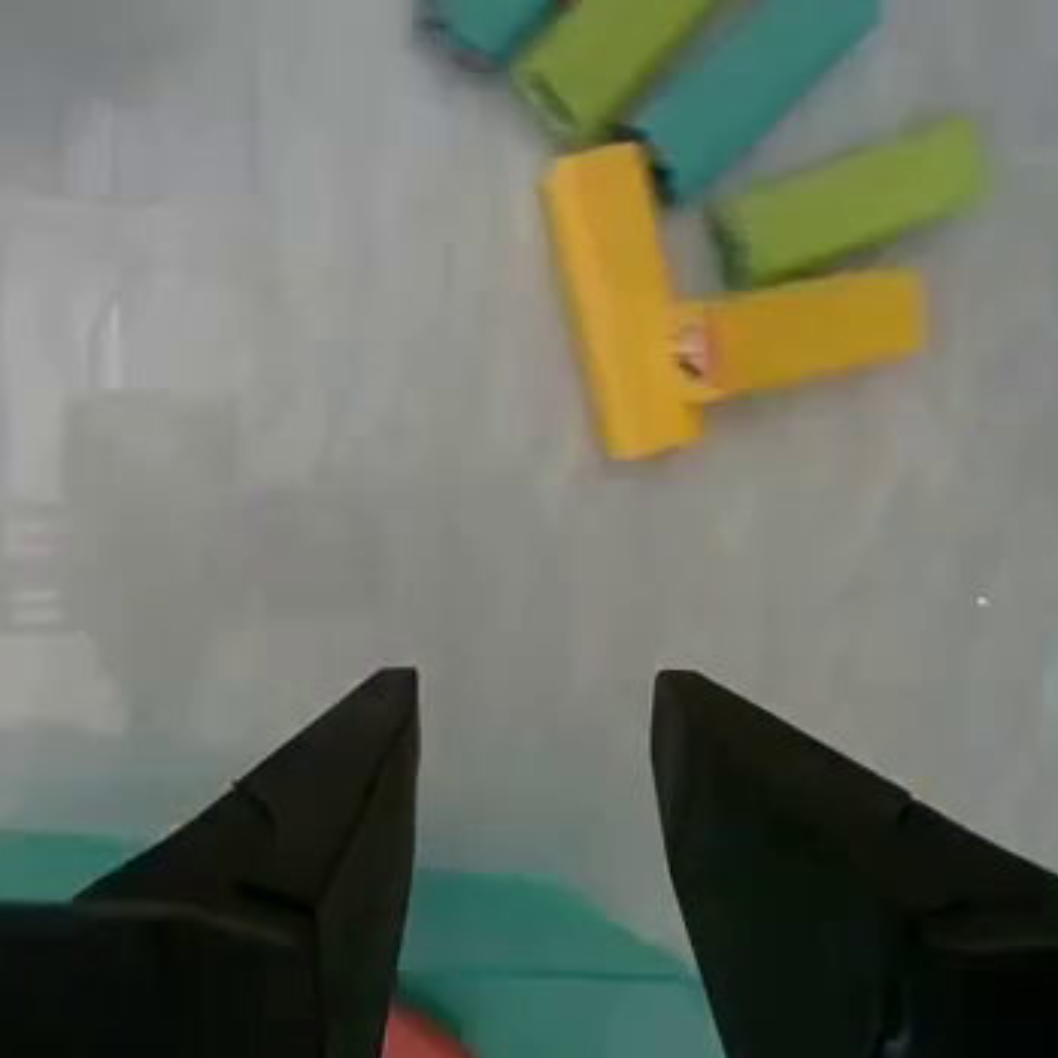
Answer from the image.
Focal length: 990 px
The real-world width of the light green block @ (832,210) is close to 2 centimeters.
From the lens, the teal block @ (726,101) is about 24 centimeters away.
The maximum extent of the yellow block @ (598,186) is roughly 7 centimeters.
